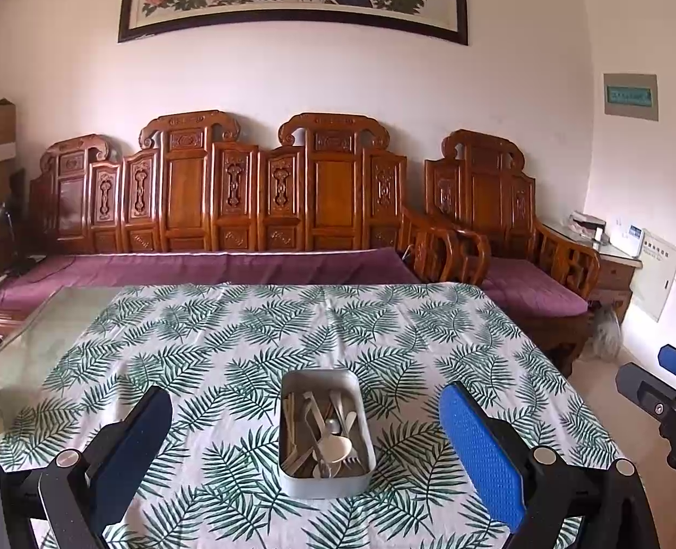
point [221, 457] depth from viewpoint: 40 cm
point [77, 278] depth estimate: 112 cm
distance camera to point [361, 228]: 157 cm
